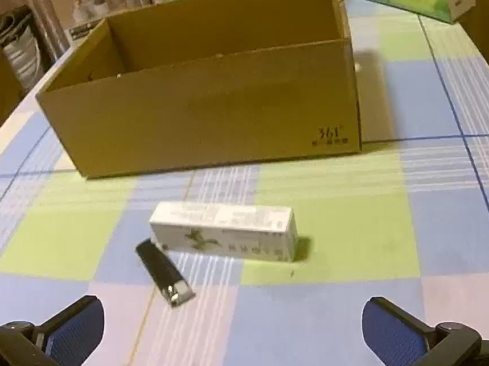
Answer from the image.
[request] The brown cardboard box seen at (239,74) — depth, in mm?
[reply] 371 mm.
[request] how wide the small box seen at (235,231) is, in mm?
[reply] 44 mm.
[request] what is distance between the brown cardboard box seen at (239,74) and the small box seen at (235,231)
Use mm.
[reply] 141 mm.
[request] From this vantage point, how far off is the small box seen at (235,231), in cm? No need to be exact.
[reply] 34 cm.
